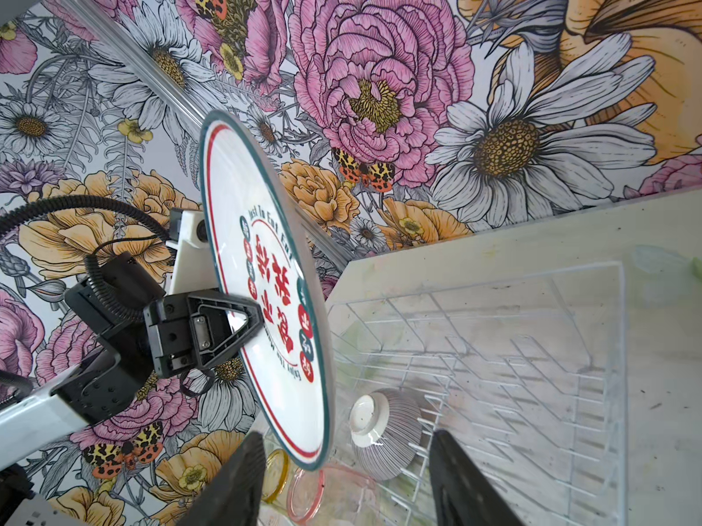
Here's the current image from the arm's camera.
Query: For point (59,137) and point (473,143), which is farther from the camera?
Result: Point (59,137).
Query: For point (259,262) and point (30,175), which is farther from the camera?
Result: Point (30,175).
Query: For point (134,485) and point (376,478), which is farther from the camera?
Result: Point (134,485).
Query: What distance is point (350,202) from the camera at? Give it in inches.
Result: ~31 inches.
